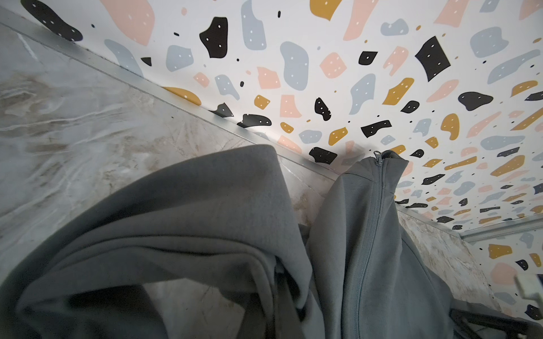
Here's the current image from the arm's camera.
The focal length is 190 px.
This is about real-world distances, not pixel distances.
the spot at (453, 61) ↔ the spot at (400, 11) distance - 10 centimeters
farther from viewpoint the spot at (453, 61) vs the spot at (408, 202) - the spot at (408, 202)
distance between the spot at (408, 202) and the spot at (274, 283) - 56 centimeters
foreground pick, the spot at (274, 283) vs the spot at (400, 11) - the spot at (274, 283)
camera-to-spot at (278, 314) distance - 7 centimeters
